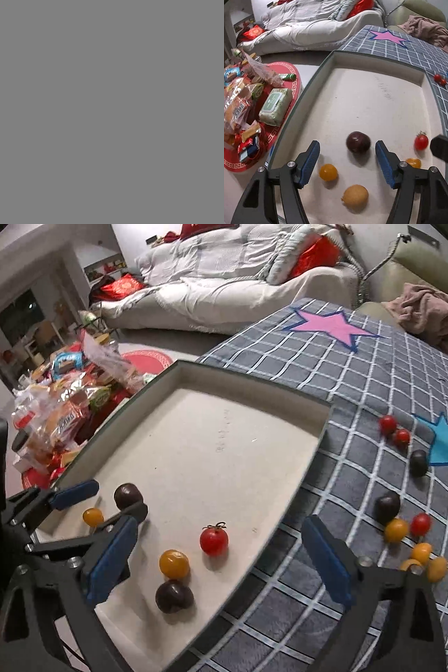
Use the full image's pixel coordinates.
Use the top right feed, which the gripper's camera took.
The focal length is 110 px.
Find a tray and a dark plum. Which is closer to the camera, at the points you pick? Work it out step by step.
Tray: pixel (382, 99), depth ≈ 17.4 cm
Dark plum: pixel (358, 142), depth ≈ 11.1 cm
Depths: 11.1 < 17.4
Closer: dark plum
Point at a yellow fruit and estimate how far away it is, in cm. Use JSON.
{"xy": [356, 196], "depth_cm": 8.3}
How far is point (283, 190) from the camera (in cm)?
4.7
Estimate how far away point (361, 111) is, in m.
0.162
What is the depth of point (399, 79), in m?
0.204
